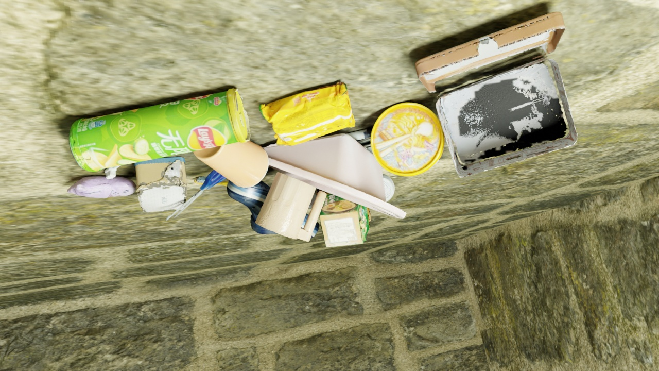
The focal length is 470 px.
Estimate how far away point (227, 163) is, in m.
0.710
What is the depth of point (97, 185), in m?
0.807
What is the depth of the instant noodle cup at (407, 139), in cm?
80.8
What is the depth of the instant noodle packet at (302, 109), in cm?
69.3
